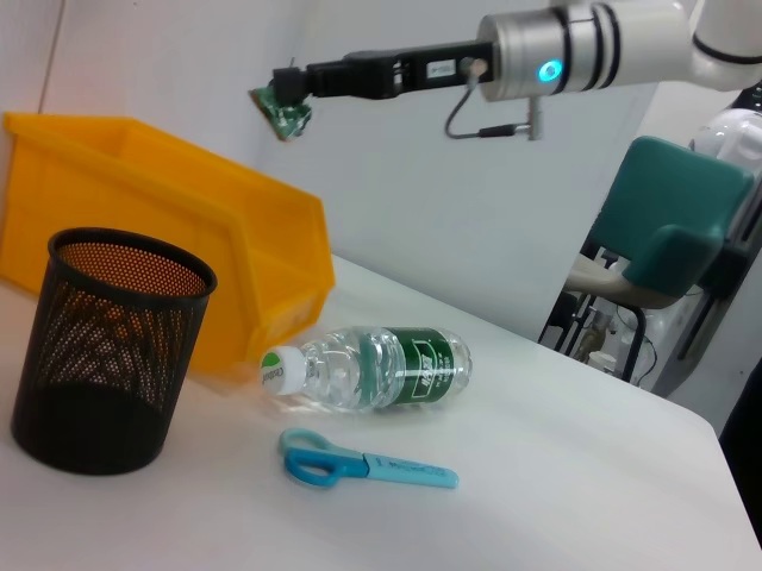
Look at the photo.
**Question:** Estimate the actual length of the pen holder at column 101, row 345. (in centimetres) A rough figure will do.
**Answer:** about 13 centimetres

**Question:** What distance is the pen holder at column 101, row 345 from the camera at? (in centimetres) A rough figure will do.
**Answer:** about 35 centimetres

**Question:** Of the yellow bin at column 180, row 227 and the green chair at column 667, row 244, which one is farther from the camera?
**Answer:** the green chair

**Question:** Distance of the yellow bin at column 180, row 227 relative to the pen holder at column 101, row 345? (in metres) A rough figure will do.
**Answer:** about 0.14 metres

